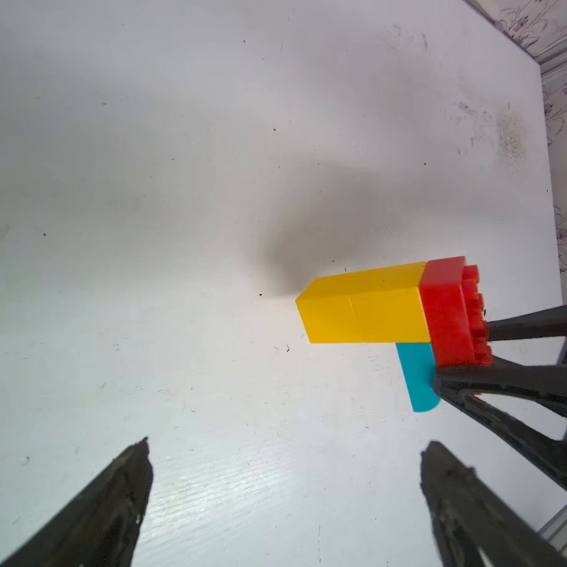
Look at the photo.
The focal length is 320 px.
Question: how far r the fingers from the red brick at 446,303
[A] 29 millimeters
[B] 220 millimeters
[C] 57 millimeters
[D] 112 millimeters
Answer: D

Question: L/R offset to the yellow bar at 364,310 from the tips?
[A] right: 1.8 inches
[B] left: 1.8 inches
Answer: A

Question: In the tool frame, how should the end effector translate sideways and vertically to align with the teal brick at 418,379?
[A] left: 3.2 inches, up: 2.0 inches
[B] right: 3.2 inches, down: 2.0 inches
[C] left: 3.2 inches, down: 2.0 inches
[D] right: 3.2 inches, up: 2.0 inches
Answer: B

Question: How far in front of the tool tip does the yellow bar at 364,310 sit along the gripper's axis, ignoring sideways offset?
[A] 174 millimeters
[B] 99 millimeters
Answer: B

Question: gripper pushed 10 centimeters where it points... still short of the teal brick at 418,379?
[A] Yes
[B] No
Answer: B

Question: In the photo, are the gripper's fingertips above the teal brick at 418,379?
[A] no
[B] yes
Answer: A

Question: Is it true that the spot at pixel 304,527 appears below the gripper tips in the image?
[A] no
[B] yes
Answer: B

